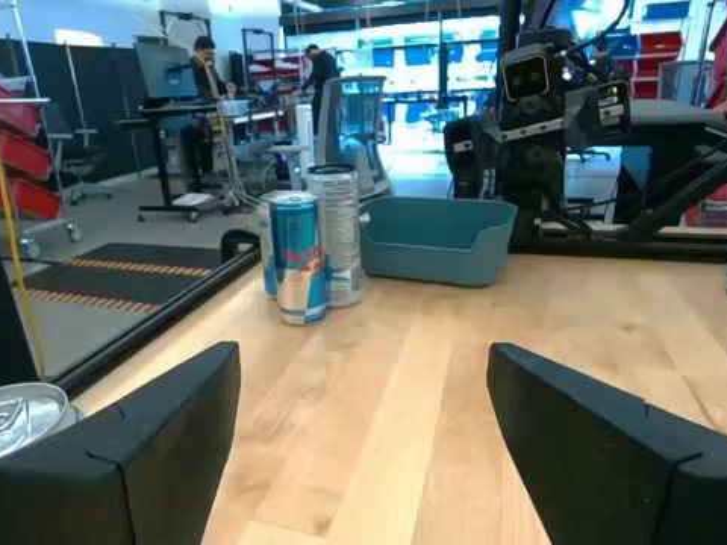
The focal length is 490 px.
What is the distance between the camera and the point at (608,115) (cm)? roughly 53.1 cm
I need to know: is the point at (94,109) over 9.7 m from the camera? no
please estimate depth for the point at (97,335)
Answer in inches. roughly 88.3 in
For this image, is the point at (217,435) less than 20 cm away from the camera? yes
